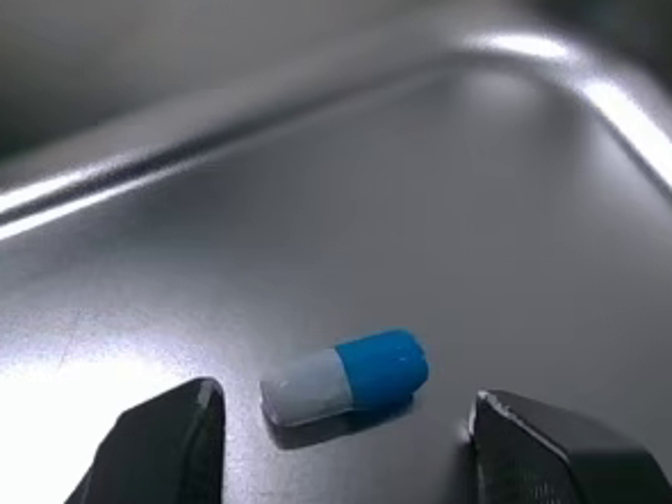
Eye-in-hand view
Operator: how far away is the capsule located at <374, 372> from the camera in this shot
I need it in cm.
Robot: around 10.5 cm
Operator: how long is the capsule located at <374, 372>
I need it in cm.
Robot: around 2.0 cm
